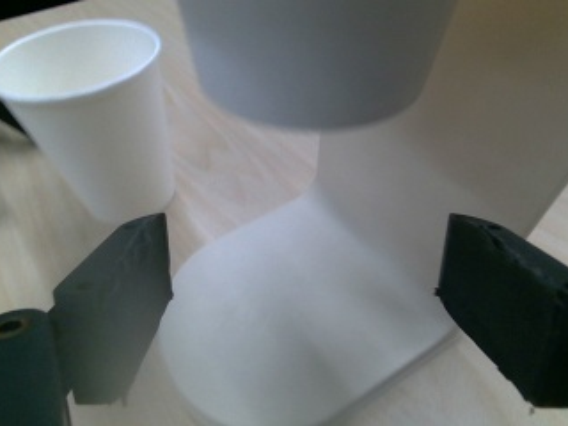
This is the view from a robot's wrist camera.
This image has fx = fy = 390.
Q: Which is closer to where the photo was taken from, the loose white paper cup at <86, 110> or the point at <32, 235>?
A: the loose white paper cup at <86, 110>
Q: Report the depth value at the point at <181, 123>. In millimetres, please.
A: 291 mm
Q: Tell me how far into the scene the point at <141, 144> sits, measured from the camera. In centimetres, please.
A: 19.2 cm
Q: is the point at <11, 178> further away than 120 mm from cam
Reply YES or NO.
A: YES
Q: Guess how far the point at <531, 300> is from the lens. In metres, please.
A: 0.071 m
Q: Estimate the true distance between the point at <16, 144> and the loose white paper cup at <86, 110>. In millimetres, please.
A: 160 mm
